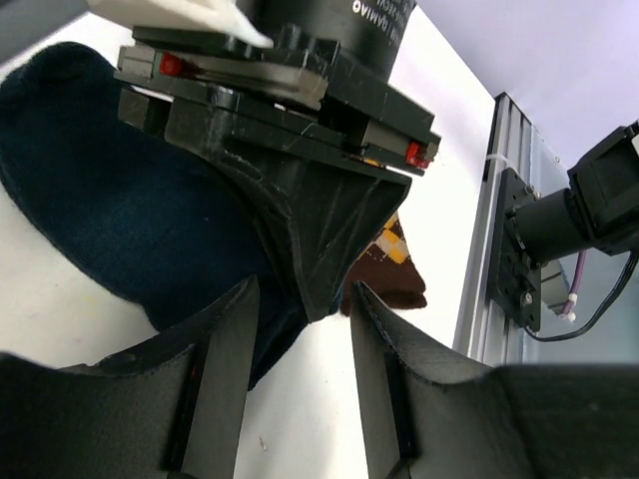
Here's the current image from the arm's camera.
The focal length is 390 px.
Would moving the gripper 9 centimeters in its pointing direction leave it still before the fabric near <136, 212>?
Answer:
nope
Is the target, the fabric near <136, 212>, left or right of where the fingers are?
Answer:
left
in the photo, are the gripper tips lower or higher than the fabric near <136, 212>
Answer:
lower
